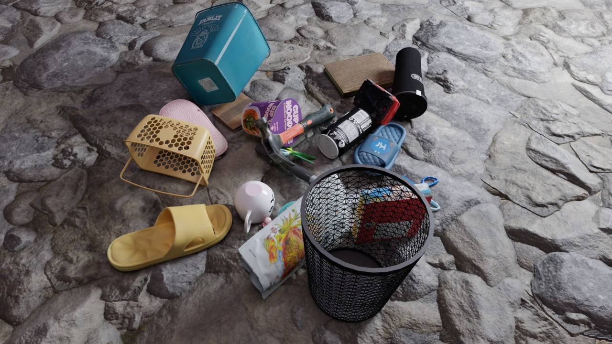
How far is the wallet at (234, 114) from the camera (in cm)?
121.8
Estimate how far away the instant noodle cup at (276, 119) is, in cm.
112.5
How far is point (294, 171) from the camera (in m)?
1.039
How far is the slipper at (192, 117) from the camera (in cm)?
113.7
